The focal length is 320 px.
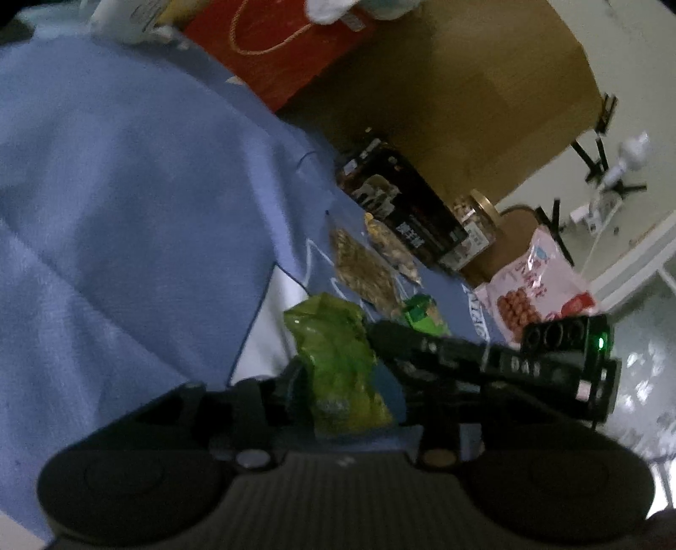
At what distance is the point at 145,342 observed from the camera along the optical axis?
10.2 centimetres

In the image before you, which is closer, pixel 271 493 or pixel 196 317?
pixel 271 493

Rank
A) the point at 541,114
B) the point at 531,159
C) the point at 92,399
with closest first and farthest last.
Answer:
1. the point at 92,399
2. the point at 541,114
3. the point at 531,159

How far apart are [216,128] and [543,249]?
0.630 m

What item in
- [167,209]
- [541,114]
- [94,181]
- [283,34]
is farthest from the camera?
[541,114]

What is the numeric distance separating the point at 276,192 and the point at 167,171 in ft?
0.297

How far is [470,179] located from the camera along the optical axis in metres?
0.550

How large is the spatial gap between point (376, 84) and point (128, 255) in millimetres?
491

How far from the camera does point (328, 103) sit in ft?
1.532

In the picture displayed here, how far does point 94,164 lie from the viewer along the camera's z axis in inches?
4.56

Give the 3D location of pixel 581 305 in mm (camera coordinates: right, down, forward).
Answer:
(502, 32, 533)

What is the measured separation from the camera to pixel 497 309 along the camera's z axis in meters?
0.617

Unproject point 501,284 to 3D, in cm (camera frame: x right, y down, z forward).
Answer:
(33.6, -1.3, 61.9)

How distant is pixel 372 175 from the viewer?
37.2cm

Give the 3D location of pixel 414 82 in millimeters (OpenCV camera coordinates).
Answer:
(117, -351, 440)

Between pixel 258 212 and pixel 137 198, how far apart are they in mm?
89

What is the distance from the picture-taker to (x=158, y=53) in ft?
0.723

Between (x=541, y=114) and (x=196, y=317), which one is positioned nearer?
(x=196, y=317)

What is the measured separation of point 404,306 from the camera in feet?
0.934

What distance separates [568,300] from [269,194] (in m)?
0.620

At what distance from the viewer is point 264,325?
0.155m

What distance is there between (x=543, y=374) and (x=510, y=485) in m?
0.128

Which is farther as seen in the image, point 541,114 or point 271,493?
point 541,114
